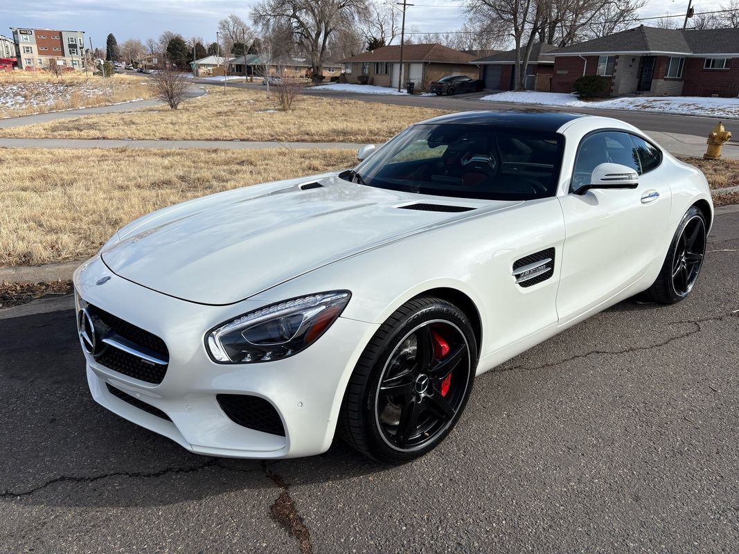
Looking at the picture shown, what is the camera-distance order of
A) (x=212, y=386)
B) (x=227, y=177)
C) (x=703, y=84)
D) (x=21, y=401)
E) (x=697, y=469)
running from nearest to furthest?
(x=212, y=386) → (x=697, y=469) → (x=21, y=401) → (x=227, y=177) → (x=703, y=84)

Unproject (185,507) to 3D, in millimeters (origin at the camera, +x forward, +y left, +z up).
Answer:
(2271, 723, -907)

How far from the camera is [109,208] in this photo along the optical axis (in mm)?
6781

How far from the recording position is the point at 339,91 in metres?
52.5

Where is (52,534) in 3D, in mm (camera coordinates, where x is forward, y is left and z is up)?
(2133, 1167, -949)

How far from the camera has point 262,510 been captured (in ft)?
7.44

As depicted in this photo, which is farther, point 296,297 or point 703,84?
point 703,84

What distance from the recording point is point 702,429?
113 inches

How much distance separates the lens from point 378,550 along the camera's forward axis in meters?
2.08

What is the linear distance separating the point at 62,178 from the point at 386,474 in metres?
8.05

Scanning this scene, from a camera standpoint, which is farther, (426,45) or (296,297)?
(426,45)

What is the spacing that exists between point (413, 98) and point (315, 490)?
39116 mm

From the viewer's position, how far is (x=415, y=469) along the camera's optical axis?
8.30 feet

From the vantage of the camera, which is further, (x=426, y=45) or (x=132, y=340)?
(x=426, y=45)

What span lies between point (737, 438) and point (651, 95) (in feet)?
135

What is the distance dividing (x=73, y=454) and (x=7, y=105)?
4042cm

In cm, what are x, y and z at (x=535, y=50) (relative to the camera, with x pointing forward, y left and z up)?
(5275, -1509, 2068)

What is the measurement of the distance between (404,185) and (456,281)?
47.8 inches

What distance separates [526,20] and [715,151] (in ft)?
123

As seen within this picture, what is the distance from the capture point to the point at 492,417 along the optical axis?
294cm

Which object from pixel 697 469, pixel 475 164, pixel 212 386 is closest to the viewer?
pixel 212 386

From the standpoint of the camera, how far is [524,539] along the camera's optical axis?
2143 mm

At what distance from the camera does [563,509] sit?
229cm
